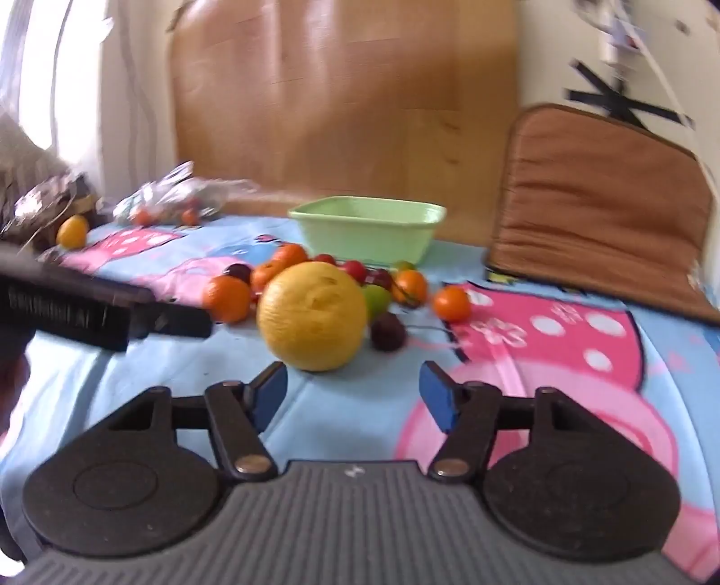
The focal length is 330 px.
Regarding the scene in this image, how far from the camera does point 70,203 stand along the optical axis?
1.906 feet

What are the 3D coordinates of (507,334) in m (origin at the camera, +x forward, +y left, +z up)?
(0.230, -0.116, -0.033)

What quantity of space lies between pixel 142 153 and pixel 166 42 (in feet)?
1.03

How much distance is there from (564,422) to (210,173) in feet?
2.56

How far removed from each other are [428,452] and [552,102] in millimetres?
474

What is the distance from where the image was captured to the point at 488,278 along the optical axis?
0.33 meters

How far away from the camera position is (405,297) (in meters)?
0.26

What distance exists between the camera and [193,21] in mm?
518

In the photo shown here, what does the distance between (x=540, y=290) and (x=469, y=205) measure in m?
0.23

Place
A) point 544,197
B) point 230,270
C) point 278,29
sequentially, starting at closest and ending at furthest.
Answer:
1. point 230,270
2. point 544,197
3. point 278,29

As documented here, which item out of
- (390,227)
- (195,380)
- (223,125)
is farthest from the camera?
(223,125)

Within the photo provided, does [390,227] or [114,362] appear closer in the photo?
[114,362]

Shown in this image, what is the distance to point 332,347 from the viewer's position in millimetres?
179

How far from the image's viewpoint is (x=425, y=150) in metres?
0.47

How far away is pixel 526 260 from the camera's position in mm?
359

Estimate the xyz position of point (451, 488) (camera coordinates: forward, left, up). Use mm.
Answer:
(50, -18, -35)

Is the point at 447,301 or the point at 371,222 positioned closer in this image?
the point at 447,301

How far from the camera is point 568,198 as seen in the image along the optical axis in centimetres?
38.8

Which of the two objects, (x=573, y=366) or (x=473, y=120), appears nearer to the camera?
(x=573, y=366)

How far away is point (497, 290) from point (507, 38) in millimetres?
350

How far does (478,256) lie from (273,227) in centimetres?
30.4

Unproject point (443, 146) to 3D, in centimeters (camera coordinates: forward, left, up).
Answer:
(46.0, -13.8, 21.5)

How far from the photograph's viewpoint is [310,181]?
58.5 cm
